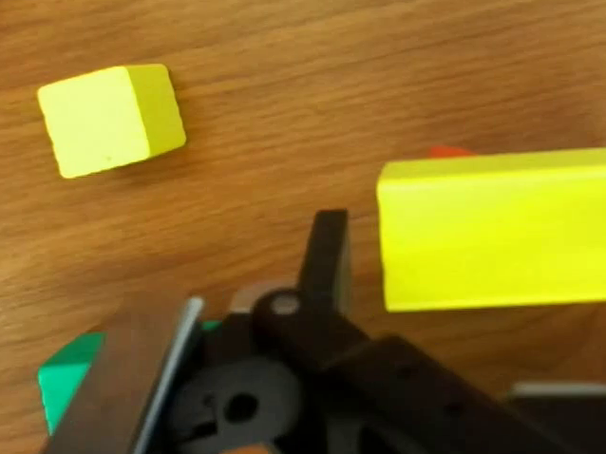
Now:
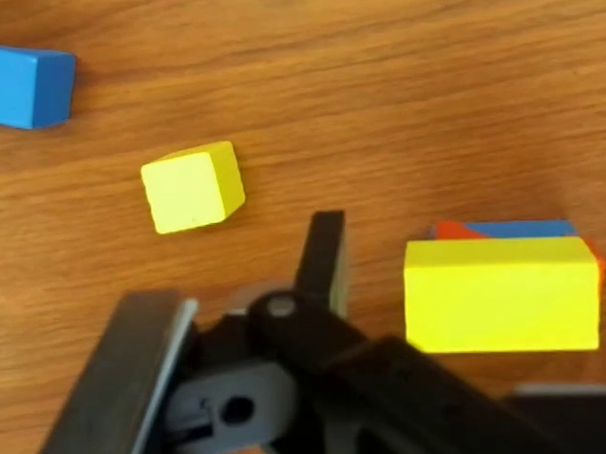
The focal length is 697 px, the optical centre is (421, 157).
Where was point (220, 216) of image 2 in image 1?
[144, 154]
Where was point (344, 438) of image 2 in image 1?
on the gripper
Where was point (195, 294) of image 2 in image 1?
[127, 267]
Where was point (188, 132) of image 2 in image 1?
[111, 55]
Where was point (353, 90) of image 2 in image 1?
out of view
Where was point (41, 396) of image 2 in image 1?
out of view
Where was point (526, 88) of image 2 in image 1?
out of view
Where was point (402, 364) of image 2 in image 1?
on the gripper
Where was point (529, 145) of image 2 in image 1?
[551, 56]
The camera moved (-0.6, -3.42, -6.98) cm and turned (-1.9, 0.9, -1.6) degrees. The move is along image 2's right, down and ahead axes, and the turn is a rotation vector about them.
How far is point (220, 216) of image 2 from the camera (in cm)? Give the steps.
In image 1: (144, 154)
Lens distortion: small
Corrected for the turn = (144, 154) rotated by (1.9, -0.9, 1.6) degrees = (132, 123)
Disparity in y = 123 − 216 = -93 px
Pixels from centre = 123 − 157 = -34 px
Depth = (focal length × move down − pixels from centre × move ahead) ÷ disparity = (697 × (-3.42) − (-34) × (-6.98)) ÷ (-93) = (-2383.74 − 237.32) ÷ (-93) = -2621.06 ÷ (-93) = 28.2 cm
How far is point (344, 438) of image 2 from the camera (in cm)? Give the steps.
In image 1: it moves with the camera, so can't triangulate
Estimated depth ≈ 9.4 cm
